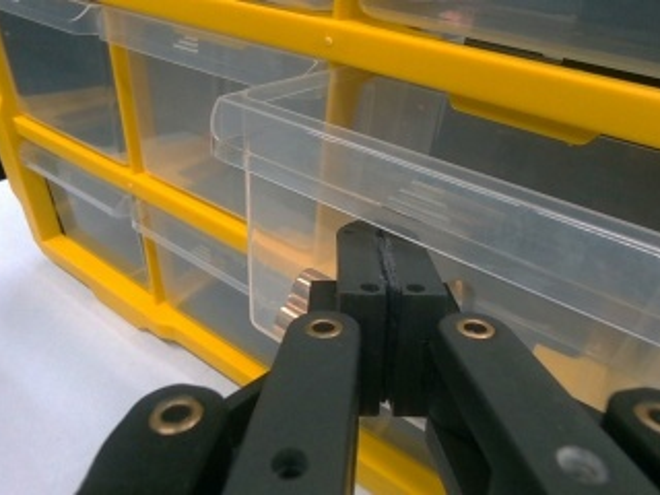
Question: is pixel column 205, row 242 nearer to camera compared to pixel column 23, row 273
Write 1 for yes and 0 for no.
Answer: 1

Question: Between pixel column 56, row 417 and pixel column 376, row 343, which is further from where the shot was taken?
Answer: pixel column 56, row 417

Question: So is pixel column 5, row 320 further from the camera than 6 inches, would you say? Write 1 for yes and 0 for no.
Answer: 1

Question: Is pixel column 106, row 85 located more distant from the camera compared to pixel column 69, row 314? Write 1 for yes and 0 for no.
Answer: 0

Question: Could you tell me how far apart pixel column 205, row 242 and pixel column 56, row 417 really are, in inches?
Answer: 5.5

